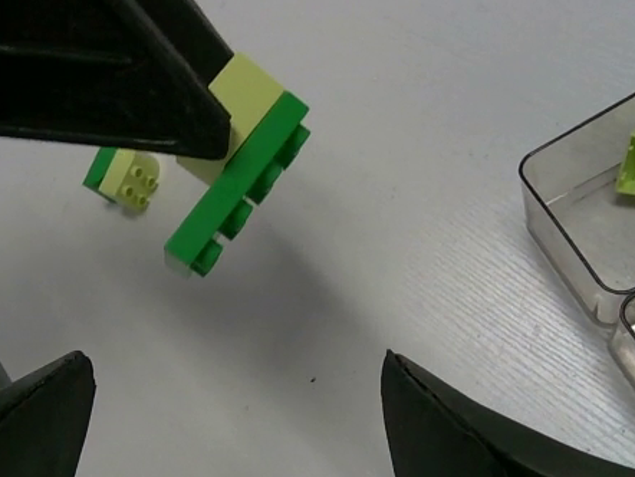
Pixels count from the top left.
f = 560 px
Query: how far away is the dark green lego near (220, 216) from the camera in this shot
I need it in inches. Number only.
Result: 6.7
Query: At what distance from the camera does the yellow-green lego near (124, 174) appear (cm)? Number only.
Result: 41.8
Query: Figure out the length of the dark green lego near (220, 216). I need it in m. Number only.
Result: 0.064
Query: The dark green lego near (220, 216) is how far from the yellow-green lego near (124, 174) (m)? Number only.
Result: 0.274
